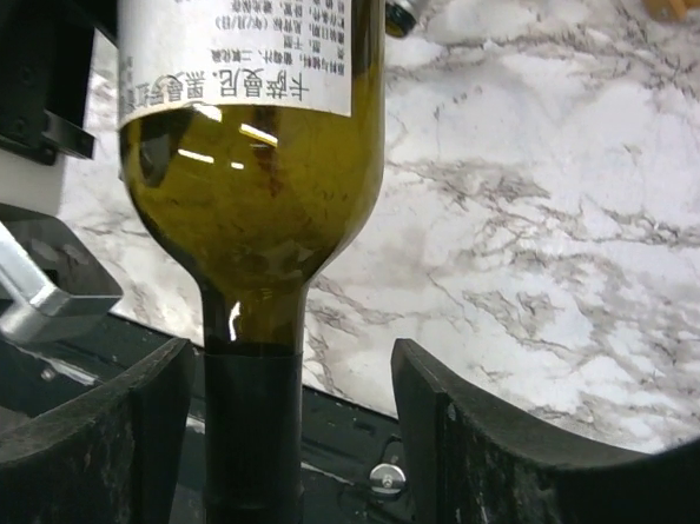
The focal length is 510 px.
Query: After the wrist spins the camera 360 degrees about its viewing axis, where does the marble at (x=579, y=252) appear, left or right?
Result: right
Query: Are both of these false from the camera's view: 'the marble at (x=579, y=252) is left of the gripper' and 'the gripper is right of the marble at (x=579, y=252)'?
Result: yes
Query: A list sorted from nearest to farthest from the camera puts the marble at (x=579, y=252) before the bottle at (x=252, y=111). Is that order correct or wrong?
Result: wrong
